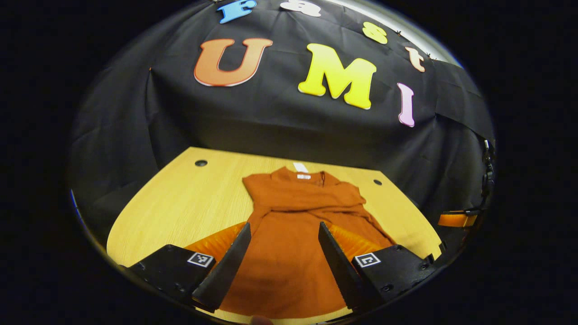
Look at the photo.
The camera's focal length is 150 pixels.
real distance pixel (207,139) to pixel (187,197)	35.2 centimeters
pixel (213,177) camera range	44.2 centimeters
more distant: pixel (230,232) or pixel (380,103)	Pixel (380,103)
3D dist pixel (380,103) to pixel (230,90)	66.5 centimeters
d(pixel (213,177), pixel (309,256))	39.4 centimeters
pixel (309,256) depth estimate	24.1 centimeters
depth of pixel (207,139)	57.2 centimeters
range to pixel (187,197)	32.4 centimeters
